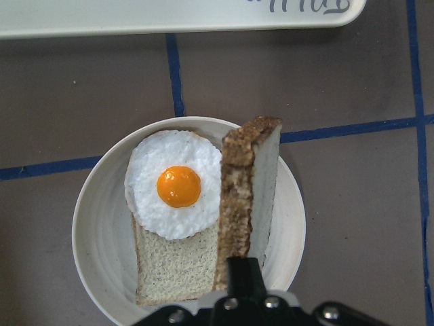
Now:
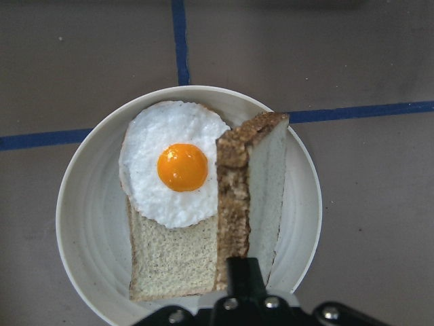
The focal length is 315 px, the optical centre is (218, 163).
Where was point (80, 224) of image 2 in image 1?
[92, 238]
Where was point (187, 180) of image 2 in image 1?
[183, 197]
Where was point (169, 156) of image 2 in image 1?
[167, 177]
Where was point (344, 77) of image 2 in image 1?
[321, 101]
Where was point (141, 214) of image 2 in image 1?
[144, 228]
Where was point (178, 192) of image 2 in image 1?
[175, 208]
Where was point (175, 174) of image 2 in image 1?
[172, 193]
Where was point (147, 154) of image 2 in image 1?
[148, 176]
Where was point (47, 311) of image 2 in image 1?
[65, 317]
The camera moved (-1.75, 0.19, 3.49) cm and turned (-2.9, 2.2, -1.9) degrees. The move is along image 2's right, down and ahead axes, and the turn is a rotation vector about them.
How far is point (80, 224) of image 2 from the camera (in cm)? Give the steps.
Match in image 1: (92, 238)
Lens distortion: small
Without the rotation = (92, 238) rotated by (2.9, -2.2, 1.9) degrees = (77, 218)
Shift in y = 218 - 224 = -6 px, too small to triangulate
Depth ≈ 22.7 cm
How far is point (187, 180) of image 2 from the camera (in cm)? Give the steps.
Match in image 1: (183, 197)
Lens distortion: small
Without the rotation = (183, 197) rotated by (2.9, -2.2, 1.9) degrees = (170, 180)
Shift in x = 170 - 187 = -17 px
Pixels from centre = 170 - 218 = -48 px
Depth = (focal length · move right - pixels from centre · move ahead) / shift = (315 · (-1.75) - (-48) · 3.49) / (-17) = (-551.25 - (-167.52)) / (-17) = -383.73 / (-17) = 22.6 cm
